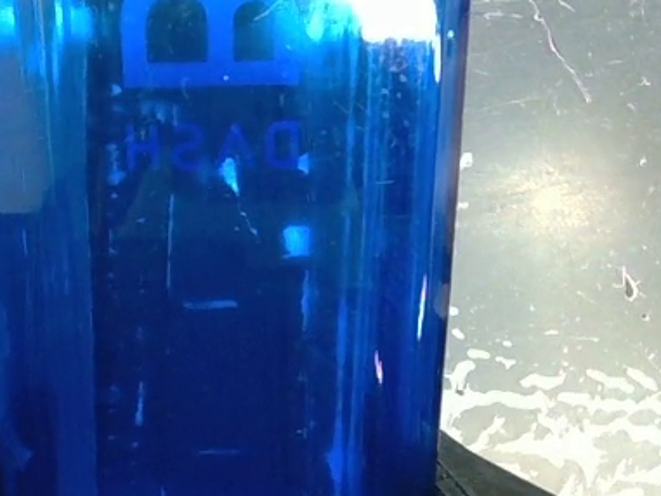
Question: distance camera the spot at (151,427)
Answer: 9.3 cm

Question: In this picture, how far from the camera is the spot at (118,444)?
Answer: 9.2 cm

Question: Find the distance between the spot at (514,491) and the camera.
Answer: 9.5 cm

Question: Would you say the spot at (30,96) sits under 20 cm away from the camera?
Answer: Yep

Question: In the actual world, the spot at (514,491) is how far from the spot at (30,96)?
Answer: 7.6 cm

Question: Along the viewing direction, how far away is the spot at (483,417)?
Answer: 33.4 cm

